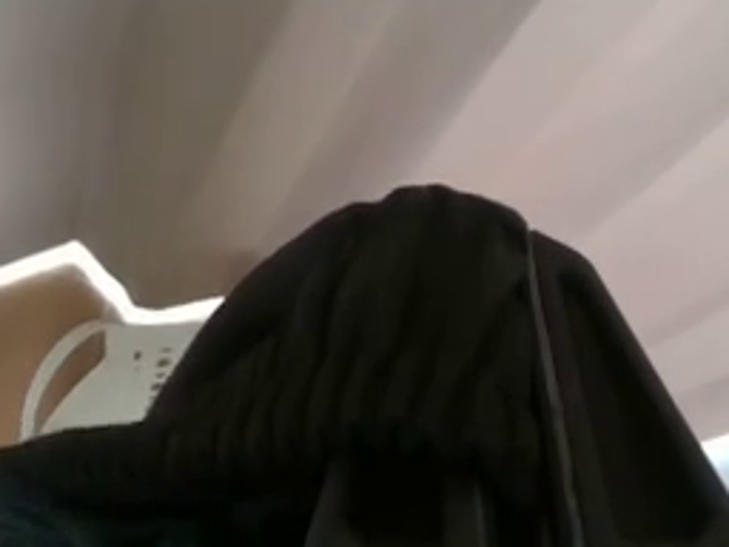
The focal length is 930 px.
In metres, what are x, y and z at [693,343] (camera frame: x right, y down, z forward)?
(0.407, 0.087, 1.126)

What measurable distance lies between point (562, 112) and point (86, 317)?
805mm

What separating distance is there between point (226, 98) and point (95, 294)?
22.73 inches

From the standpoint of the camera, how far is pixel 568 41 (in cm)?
70.1

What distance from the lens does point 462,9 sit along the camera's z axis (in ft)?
2.36

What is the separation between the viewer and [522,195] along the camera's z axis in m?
0.91

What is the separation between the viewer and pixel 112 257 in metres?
1.27

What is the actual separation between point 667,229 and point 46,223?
770 mm

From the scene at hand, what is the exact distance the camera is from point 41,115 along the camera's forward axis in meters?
0.96

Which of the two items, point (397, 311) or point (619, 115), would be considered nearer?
point (397, 311)

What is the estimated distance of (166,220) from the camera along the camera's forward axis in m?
1.09

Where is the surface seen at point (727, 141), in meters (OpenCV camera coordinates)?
(0.307, -0.112, 0.772)

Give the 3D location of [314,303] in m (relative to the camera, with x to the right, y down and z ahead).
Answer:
(-0.006, 0.004, 0.117)

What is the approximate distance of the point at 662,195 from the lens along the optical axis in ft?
2.83

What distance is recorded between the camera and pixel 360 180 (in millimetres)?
954

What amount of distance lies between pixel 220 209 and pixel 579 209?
15.68 inches

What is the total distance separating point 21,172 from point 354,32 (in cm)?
46.4

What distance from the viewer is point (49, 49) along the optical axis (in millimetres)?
865

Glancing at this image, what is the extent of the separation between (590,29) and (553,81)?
0.07m
